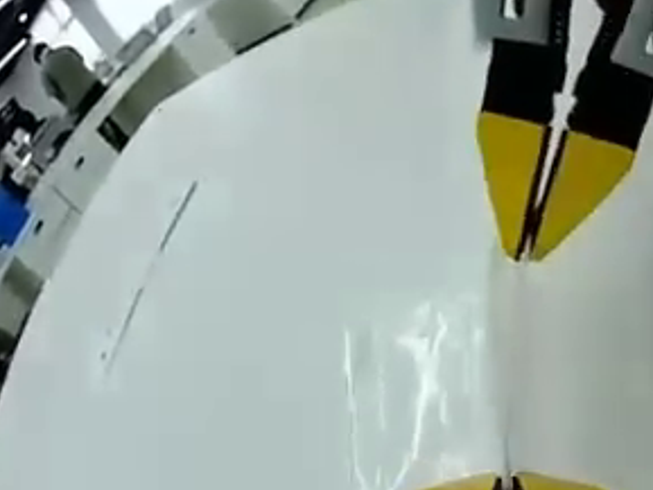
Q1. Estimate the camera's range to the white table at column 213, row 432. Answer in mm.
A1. 347

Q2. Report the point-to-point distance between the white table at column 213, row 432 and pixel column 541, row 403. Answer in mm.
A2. 248

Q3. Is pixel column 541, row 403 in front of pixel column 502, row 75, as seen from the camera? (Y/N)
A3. N

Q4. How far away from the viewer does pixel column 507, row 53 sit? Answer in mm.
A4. 126

